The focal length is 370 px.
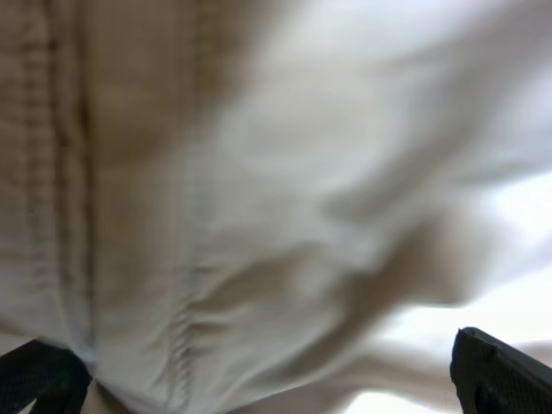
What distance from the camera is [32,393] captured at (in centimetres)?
7.2

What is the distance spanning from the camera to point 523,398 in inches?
2.74

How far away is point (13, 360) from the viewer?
2.71 inches

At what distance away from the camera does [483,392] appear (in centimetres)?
8.2

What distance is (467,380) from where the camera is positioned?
0.09 metres

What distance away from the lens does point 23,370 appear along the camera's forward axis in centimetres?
6.9

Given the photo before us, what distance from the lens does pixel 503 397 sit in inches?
3.02
